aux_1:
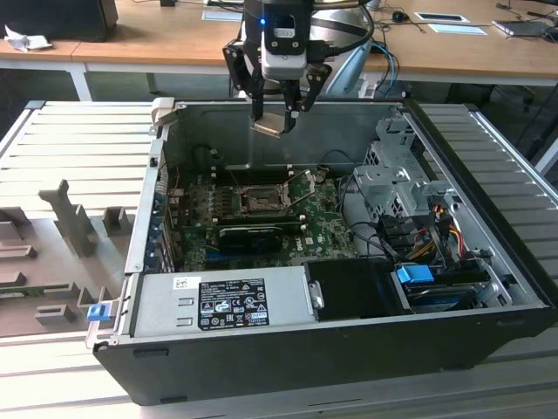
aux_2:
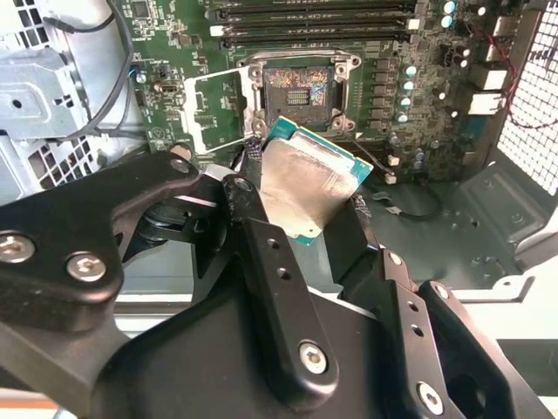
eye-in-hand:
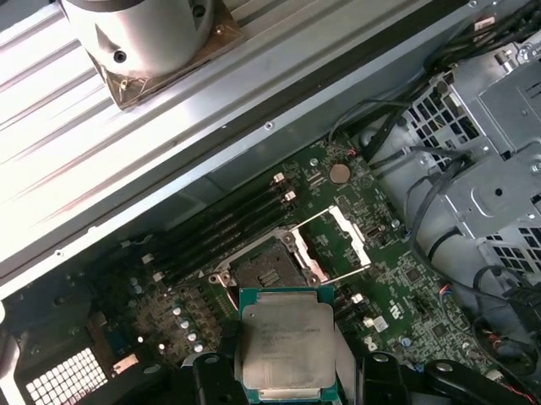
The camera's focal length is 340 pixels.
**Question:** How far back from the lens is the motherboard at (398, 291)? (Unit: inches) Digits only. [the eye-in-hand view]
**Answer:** 12.8

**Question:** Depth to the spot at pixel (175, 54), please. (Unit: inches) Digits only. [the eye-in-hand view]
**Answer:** 13.5

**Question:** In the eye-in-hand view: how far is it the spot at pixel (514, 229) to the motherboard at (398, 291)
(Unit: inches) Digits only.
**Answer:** 4.5

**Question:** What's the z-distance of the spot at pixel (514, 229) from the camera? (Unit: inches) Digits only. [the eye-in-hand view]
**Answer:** 11.3

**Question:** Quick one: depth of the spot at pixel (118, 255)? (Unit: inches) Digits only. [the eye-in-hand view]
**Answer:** 12.3

